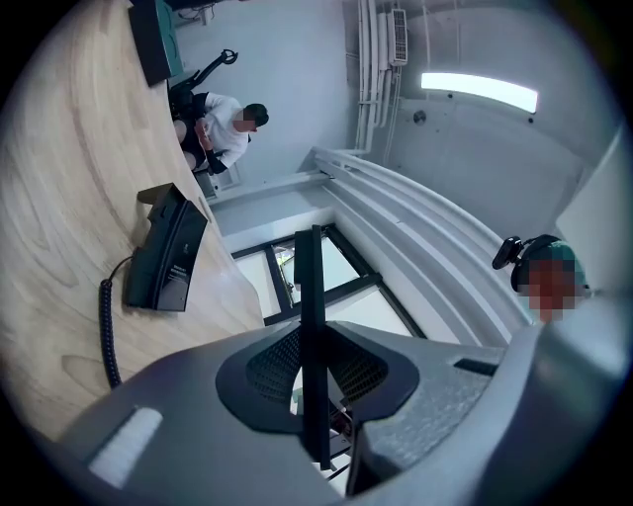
I'd like to know which is nearer the camera: the surface at <346, 225> or the thin black bar at <311, 295>. -> The thin black bar at <311, 295>
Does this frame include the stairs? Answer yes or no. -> No
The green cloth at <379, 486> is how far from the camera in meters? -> This image doesn't seem to have a green cloth in it.
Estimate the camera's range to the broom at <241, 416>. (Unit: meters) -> This photo doesn't show any broom.
